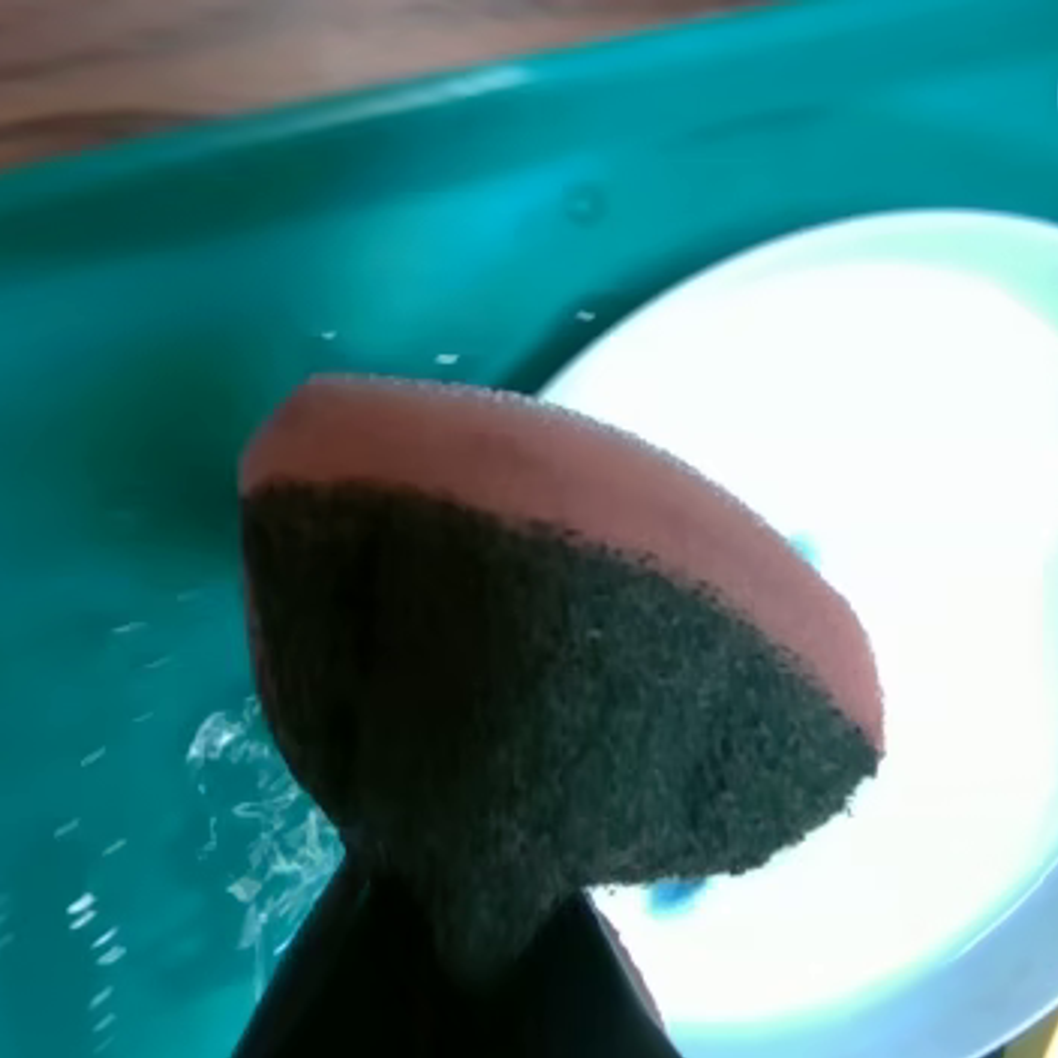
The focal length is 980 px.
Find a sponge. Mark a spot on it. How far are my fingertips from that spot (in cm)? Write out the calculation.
Where the fingertips would meet: pixel (459, 889), depth ≈ 9.5 cm
Sponge: pixel (569, 686), depth ≈ 6.9 cm
Ahead = object depth - fingertip depth = 6.9 - 9.5 = -2.6 cm
Right of the fingertips ≈ 0.8 cm
Down from the fingertips ≈ -2.4 cm
Total distance = √(ahead² + right² + down²) = √((-2.6)² + 0.8² + (-2.4)²) = 3.6 cm
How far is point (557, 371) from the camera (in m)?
0.170
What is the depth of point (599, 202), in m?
0.163
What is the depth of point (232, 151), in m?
0.147
